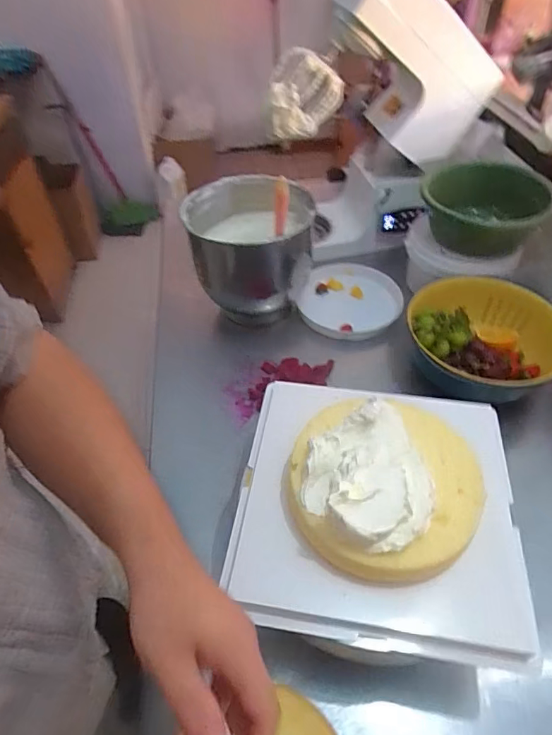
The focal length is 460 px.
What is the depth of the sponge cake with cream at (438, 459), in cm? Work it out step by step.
Edge pixels: (283, 491), (485, 491)
True size ≈ 19.9 cm
Apparent size = 485 - 283 = 202 px
Distance from the camera = focal length · true size / apparent size = 460 · 19.9 / 202 = 45.3 cm
